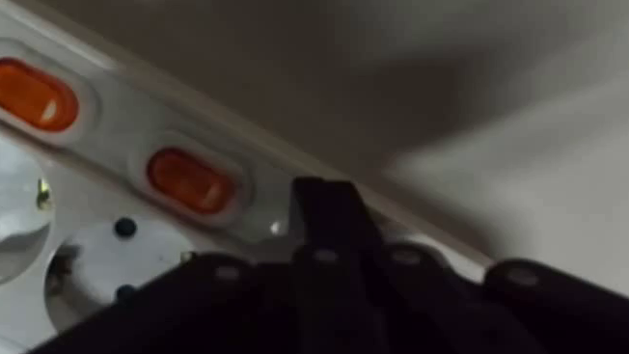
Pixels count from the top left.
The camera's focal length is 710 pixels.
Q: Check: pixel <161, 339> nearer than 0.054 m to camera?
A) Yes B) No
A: B
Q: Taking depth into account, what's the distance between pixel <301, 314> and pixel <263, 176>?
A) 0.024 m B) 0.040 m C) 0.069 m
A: C
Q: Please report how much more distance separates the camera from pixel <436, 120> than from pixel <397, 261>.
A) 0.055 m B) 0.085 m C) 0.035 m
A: B
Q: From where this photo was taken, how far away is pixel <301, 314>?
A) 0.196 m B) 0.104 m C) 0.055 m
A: B
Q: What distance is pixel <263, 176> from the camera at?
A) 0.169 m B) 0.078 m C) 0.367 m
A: A
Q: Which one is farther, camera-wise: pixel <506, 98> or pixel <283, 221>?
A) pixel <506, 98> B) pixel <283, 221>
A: A
